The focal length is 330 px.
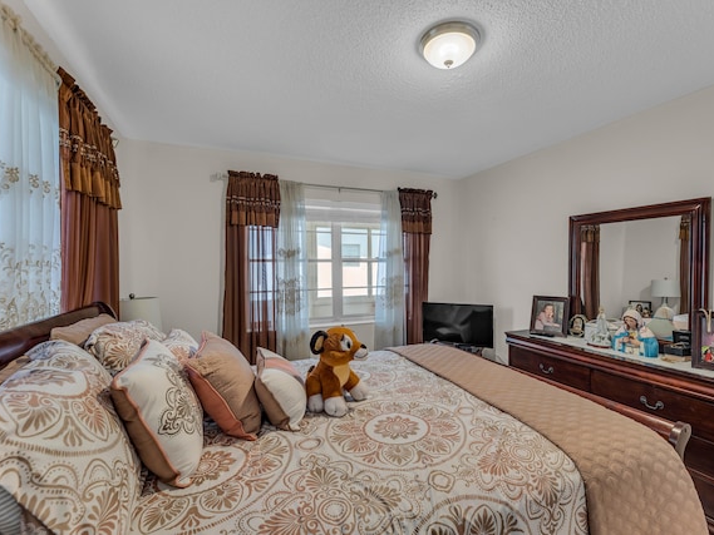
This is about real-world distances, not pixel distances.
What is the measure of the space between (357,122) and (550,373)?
7.57 ft

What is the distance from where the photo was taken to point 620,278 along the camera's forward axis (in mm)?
2292

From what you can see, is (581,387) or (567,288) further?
(567,288)

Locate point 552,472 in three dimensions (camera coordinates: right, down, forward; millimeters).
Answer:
(586, 614, 969)

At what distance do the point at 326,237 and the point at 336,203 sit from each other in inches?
14.7

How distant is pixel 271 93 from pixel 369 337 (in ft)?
8.19

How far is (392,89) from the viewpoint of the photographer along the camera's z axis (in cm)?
197

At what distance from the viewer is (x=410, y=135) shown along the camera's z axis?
2.68m

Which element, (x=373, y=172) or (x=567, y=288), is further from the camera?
(x=373, y=172)

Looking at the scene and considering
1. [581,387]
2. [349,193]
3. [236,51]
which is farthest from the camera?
[349,193]

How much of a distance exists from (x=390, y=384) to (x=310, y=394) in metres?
0.47

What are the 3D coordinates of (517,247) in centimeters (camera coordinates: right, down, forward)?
(157, -20, 318)

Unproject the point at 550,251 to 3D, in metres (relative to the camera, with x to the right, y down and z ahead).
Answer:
(1.70, -0.14, 2.85)

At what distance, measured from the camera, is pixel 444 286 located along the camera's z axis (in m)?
3.92

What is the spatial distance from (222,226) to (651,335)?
3314 mm

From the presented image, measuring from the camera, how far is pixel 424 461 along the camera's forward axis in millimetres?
1032

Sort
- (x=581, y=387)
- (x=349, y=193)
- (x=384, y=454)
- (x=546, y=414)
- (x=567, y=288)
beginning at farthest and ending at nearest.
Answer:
(x=349, y=193) > (x=567, y=288) > (x=581, y=387) > (x=546, y=414) > (x=384, y=454)

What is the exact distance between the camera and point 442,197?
12.8 feet

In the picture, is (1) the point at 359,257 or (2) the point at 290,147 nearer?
(2) the point at 290,147

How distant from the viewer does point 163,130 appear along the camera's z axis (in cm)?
266

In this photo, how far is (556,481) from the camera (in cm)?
95

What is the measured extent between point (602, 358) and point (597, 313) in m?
0.55

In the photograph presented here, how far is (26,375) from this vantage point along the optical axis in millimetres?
844
